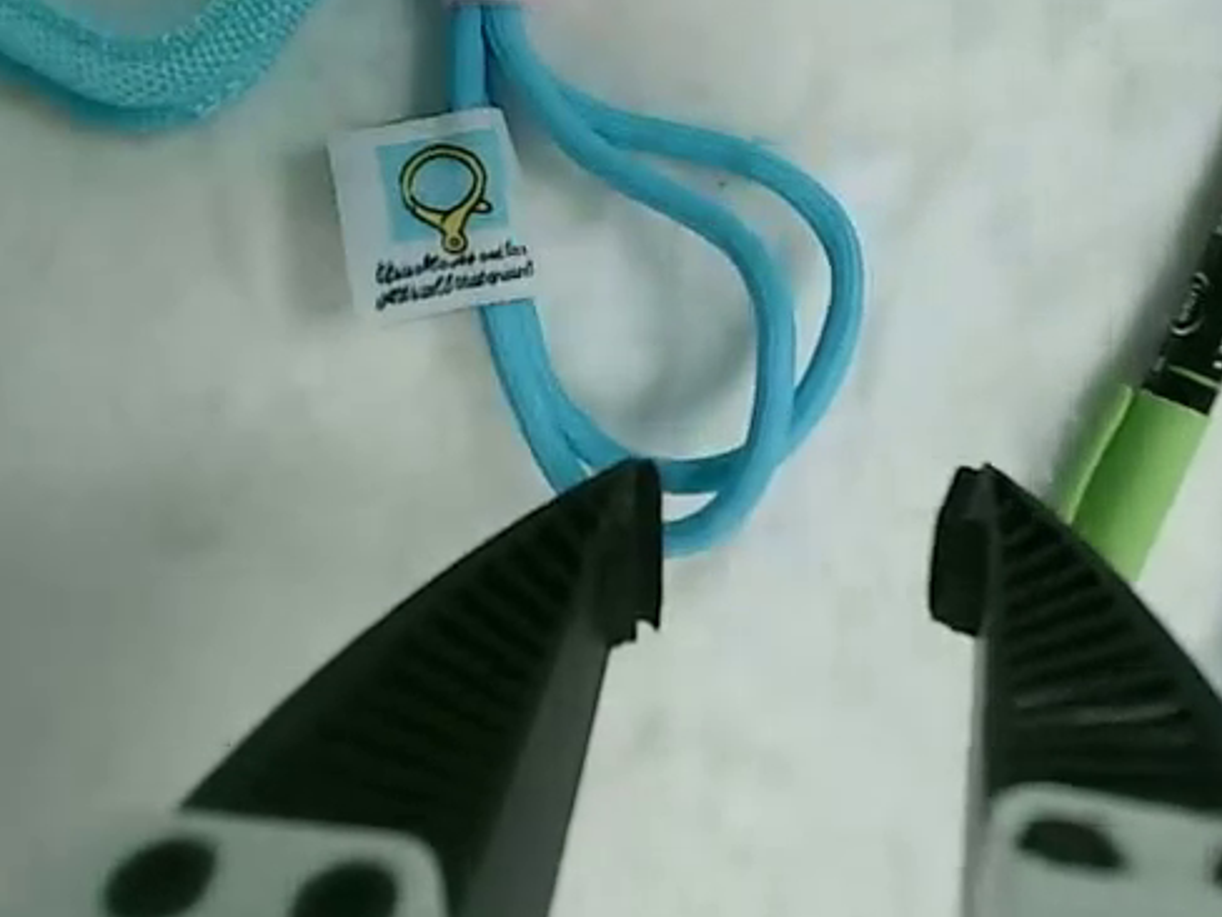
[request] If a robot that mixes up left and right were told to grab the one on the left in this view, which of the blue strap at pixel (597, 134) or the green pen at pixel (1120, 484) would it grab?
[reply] the green pen
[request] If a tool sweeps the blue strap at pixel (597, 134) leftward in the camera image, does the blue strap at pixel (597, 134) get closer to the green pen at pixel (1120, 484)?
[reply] no
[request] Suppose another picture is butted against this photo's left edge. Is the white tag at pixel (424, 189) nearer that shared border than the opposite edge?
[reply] yes
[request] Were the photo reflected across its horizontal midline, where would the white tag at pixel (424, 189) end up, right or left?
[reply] left
